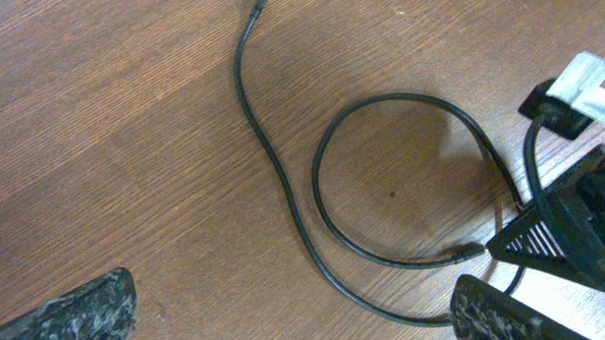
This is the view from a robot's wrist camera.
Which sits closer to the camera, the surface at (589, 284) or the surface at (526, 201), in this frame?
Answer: The surface at (589, 284)
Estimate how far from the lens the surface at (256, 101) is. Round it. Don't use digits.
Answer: Twenty-nine centimetres
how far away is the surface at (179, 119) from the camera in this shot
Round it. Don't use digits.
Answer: Twenty-eight centimetres
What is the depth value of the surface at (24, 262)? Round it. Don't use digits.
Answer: Twenty-five centimetres
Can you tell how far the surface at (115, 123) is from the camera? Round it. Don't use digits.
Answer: Twenty-eight centimetres
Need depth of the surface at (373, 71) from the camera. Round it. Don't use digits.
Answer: Thirty-one centimetres
